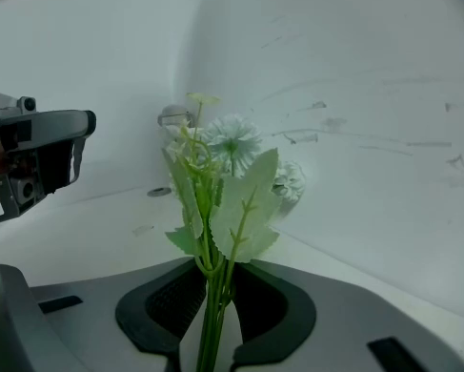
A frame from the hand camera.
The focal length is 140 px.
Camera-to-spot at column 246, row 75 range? 0.172 m.
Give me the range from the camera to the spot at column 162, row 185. 0.424 m.
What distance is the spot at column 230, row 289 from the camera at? 0.088 m.
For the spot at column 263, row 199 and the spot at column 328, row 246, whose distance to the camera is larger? The spot at column 328, row 246.
